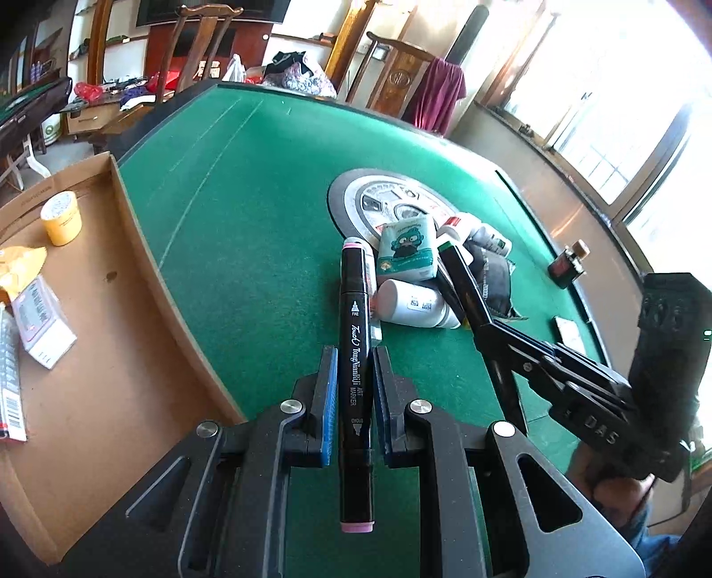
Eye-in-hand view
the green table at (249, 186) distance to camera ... 27.4 centimetres.
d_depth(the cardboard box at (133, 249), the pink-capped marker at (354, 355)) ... 5.7 centimetres.
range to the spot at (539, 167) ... 119.6 centimetres.
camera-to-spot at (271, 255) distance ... 23.2 centimetres.
